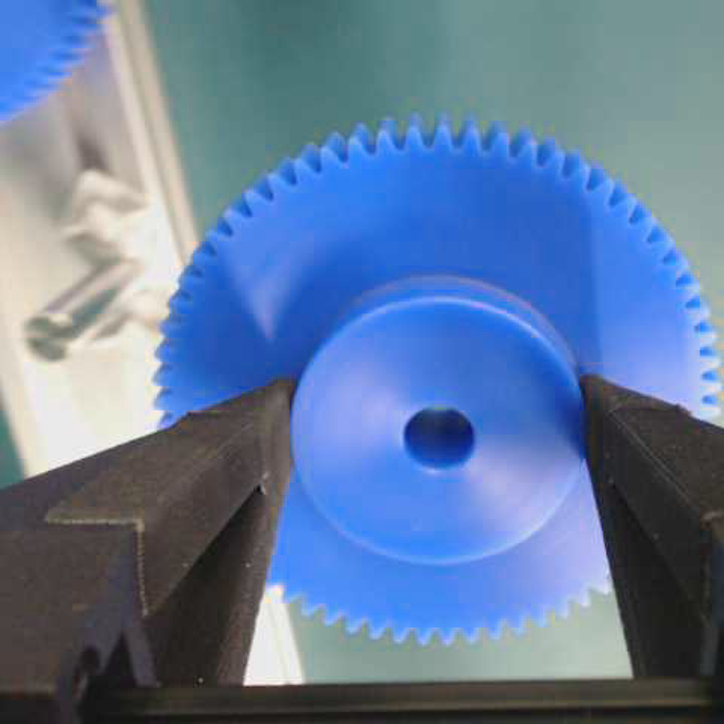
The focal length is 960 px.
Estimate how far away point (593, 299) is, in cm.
16.9
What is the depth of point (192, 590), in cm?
13.0
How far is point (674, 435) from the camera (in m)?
0.13
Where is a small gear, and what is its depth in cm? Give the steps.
Location: (439, 438)
Edge pixels: (294, 598), (563, 153)
Span in pixels = sqrt((563 - 294)**2 + (598 - 153)**2) = 520 px
Actual span ~ 9.6 cm
Depth = focal length * actual span / span in pixels = 960 * 9.6 / 520 = 17.7 cm
